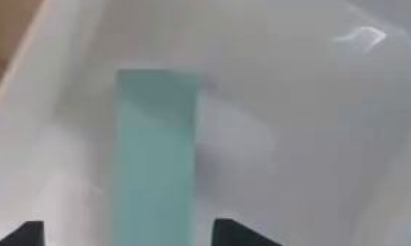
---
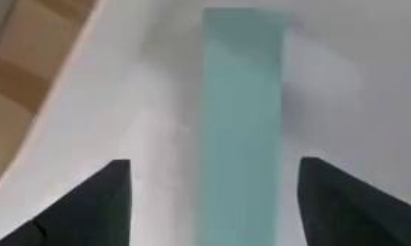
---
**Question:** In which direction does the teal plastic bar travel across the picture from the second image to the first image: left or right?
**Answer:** Left.

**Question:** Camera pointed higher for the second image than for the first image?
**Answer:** No.

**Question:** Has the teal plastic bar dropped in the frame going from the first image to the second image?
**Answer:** No.

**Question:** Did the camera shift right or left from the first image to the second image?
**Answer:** Left.

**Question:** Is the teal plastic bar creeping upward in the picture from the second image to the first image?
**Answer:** No.

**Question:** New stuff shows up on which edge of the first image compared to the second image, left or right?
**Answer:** Right.

